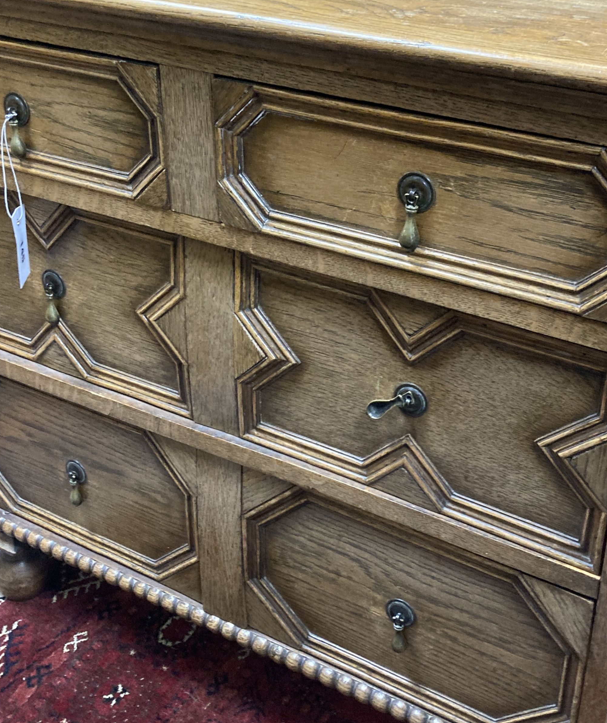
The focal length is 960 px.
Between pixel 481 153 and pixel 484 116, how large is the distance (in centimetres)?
3

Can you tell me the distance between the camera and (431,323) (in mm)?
801

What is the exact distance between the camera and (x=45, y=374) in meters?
1.10

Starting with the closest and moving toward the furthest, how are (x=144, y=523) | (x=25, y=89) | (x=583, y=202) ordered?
1. (x=583, y=202)
2. (x=25, y=89)
3. (x=144, y=523)

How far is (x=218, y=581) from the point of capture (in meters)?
1.09

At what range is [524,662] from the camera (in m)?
0.90

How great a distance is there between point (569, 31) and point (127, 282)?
51 cm

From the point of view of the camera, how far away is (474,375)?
0.80m

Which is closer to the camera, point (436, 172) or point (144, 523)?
point (436, 172)

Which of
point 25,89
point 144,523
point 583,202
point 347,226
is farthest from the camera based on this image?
point 144,523

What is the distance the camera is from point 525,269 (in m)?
0.72

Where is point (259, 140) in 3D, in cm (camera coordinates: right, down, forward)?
(-4, -19, 81)

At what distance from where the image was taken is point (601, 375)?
0.73 meters

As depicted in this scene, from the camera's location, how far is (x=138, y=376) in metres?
1.04

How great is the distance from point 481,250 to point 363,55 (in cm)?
17

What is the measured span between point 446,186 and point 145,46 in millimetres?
298

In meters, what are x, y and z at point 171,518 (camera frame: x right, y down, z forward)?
(-0.15, 0.18, 1.11)

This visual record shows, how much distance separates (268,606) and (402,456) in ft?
0.96

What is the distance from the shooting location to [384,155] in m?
0.75

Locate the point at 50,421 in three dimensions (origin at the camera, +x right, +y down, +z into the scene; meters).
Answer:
(-0.30, 0.07, 1.16)

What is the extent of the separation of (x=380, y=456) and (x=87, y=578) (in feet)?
2.23

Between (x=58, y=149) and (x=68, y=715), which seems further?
(x=68, y=715)
